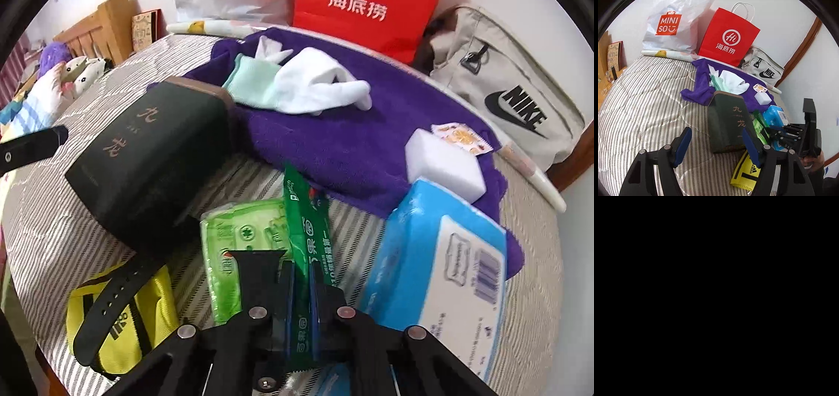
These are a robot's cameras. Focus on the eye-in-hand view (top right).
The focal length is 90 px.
<question>Based on this photo, what's the distance between the point at [649, 58] and the point at [792, 84], in millimeters? A rough figure will do.</question>
<answer>987 mm</answer>
<question>Taking depth into account, what's the distance between the box at [727, 122] and the red bag at [727, 37], in millimeters? A rough figure will do.</question>
<answer>384 mm</answer>
<question>The point at [654, 67] from the point at [717, 123], distance, in millimeters? A rough figure will do.</question>
<answer>283 mm</answer>
